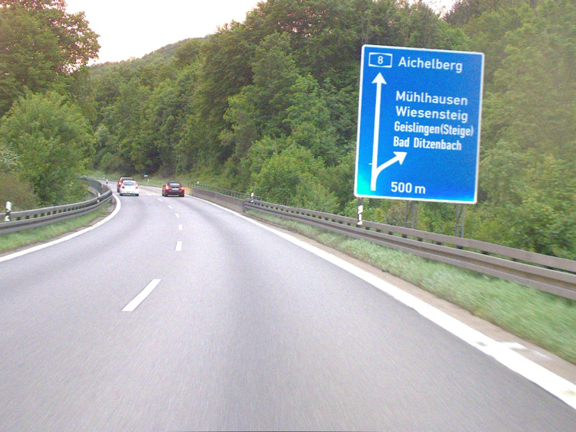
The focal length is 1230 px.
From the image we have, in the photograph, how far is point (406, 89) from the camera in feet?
148

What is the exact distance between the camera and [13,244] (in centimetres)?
3231

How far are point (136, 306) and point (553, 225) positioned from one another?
89.8 feet

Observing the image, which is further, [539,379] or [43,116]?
[43,116]

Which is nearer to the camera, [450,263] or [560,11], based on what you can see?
[450,263]

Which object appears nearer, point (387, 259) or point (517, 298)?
point (517, 298)

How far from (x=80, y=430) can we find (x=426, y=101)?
37.9 m

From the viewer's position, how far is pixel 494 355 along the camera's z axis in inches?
484

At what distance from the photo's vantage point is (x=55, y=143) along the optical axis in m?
58.8

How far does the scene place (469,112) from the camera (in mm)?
45159

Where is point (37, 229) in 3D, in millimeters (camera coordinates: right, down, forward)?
(-8060, 436, 39567)

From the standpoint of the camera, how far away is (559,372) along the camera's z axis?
11.1 m

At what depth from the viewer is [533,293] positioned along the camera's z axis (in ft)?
52.8

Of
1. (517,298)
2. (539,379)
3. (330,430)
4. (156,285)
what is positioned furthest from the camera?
(156,285)

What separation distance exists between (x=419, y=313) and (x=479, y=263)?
492 centimetres

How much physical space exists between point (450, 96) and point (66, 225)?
14698 mm

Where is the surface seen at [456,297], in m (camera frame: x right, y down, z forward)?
(2.61, 1.25, 19.15)

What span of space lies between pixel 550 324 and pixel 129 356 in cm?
480

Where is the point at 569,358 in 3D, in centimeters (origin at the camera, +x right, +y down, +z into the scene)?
(278, 140, 1224)

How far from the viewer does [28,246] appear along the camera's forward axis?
112 feet

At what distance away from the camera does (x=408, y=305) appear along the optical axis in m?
17.8

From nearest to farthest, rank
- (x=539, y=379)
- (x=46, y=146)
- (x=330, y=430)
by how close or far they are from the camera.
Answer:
(x=330, y=430), (x=539, y=379), (x=46, y=146)

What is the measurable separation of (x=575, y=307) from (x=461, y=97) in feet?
104
